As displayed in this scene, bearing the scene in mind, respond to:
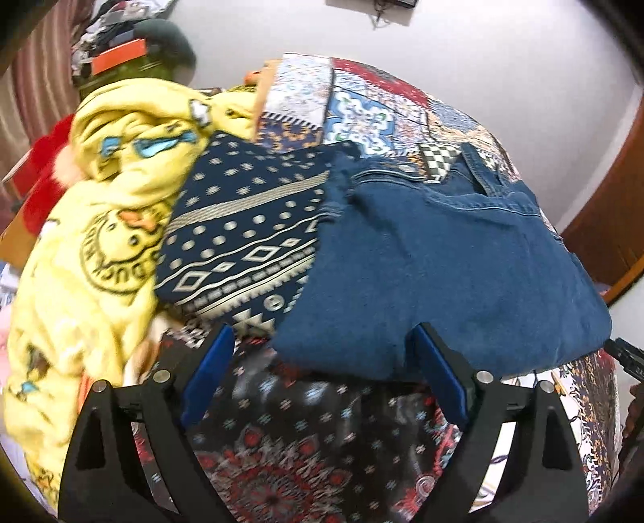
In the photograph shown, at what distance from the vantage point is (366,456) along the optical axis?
0.12m

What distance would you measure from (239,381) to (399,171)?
205 mm

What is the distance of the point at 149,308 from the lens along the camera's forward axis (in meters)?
0.16

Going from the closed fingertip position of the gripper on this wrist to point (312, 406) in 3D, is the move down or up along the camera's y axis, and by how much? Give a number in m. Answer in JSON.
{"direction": "down", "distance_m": 0.055}

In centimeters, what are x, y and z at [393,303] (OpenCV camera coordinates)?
(4.0, 2.5, 13.4)

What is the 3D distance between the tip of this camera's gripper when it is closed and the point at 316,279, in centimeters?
2.6

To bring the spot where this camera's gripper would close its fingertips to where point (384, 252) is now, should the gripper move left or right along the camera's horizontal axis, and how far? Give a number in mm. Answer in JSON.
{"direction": "right", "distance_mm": 40}

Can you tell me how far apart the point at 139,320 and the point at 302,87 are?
38.9 cm

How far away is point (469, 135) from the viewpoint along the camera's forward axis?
0.40 m

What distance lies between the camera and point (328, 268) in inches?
5.82

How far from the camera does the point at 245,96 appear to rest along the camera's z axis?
1.024ft

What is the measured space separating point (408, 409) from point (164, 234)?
238 mm

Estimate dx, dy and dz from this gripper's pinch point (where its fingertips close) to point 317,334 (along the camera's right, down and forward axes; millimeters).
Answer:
(-3, 3, -10)

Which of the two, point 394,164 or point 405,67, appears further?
point 405,67

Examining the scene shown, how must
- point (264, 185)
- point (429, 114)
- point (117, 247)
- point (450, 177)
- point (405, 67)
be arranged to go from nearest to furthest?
point (117, 247), point (264, 185), point (450, 177), point (429, 114), point (405, 67)

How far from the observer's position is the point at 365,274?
0.15 metres

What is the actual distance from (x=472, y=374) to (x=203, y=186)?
24.2 cm

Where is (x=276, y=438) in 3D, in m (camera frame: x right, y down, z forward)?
(-0.028, 0.106, 0.116)

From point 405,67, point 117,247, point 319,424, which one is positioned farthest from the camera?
point 405,67

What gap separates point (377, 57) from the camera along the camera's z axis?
35.27 inches

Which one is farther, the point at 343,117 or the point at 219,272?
the point at 343,117

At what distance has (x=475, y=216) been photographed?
195 mm

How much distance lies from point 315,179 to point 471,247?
18.1 centimetres

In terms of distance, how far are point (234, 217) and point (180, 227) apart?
48mm

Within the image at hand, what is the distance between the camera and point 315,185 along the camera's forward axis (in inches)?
10.39

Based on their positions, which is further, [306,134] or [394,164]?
[306,134]

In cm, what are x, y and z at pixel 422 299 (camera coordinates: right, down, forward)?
(6.0, 2.5, 13.9)
